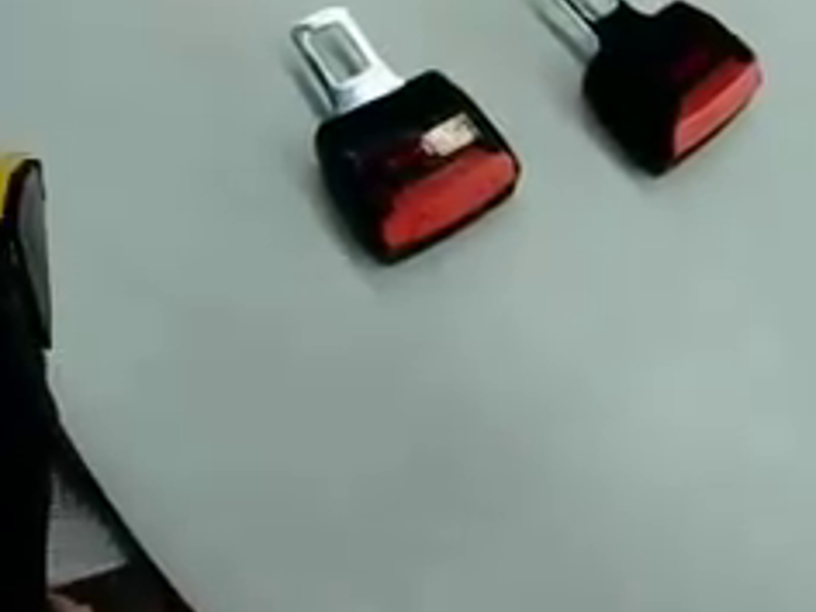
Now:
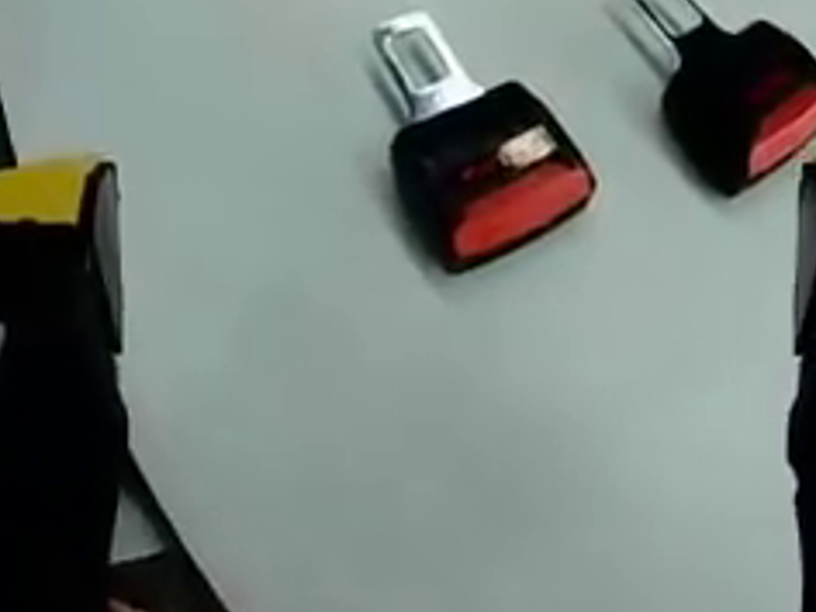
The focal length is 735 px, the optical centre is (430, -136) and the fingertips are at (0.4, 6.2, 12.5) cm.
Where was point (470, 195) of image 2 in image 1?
[397, 185]
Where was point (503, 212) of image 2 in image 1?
[430, 201]
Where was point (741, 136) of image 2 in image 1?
[664, 116]
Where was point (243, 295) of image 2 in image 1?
[176, 293]
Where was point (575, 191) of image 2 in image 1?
[501, 177]
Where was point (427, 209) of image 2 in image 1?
[354, 201]
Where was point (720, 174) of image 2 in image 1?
[646, 155]
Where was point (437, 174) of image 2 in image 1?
[361, 166]
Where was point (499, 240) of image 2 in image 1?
[428, 229]
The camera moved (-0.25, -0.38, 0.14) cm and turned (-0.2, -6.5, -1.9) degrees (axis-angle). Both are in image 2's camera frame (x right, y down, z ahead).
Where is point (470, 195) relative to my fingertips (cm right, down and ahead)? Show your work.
Match in image 1: (397, 185)
Lens distortion: too large to triangulate
Depth by eye ~ 19.4 cm
Right of the camera ~ 1.2 cm
Down from the camera ~ 9.4 cm
From the fingertips = (right, down, depth) - fingertips = (1.2, 9.4, 19.4) - (0.4, 6.2, 12.5) = (0.8, 3.2, 6.9) cm
Is that point where the fingertips would close? no
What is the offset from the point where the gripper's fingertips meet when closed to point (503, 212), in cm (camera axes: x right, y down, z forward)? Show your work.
Match in image 1: (430, 201)
Lens distortion: too large to triangulate
Depth by eye ~ 19.3 cm
Right of the camera ~ 2.1 cm
Down from the camera ~ 10.0 cm
From the fingertips = (right, down, depth) - fingertips = (2.1, 10.0, 19.3) - (0.4, 6.2, 12.5) = (1.7, 3.8, 6.8) cm
Is that point where the fingertips would close? no
